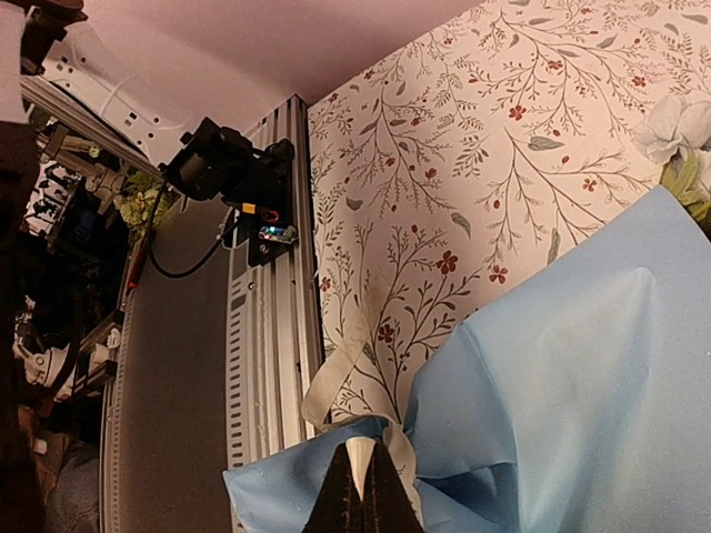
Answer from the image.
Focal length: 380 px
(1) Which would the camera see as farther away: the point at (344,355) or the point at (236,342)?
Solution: the point at (236,342)
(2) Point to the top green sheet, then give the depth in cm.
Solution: no top green sheet visible
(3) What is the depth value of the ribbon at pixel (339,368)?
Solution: approx. 31.9 cm
